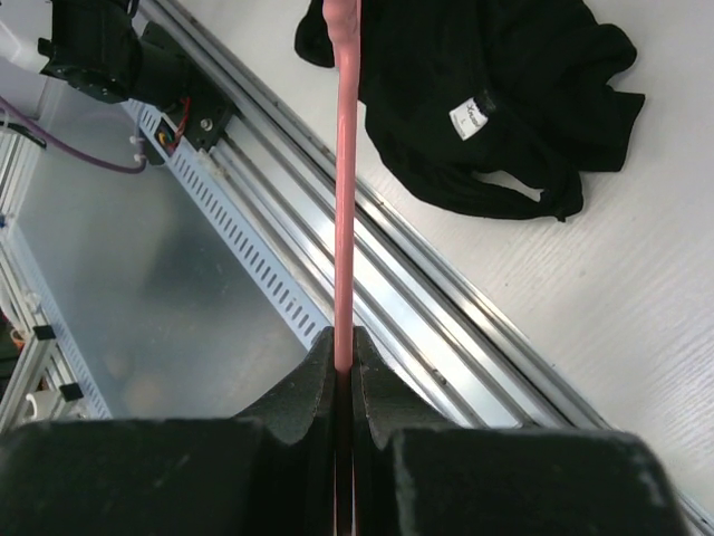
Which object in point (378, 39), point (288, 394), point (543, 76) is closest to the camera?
point (288, 394)

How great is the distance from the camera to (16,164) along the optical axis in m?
0.772

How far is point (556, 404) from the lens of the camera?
305 mm

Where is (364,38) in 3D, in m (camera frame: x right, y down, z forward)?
(0.006, -0.179, 0.334)

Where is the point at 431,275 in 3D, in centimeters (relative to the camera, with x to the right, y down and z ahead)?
(6.0, 0.3, 35.2)

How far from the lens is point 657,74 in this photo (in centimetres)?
26.4

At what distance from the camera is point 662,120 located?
0.264 m

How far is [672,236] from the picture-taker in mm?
263

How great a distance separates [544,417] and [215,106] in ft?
1.417

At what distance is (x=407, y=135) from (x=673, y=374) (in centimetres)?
22.5

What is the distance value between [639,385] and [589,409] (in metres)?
0.035

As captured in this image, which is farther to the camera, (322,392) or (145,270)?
(145,270)

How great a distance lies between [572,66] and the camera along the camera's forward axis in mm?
258

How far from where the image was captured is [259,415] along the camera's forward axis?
0.241ft

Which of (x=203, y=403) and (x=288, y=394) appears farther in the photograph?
(x=203, y=403)

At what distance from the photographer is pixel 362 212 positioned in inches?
15.20

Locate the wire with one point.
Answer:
(344, 168)

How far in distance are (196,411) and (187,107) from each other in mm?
352
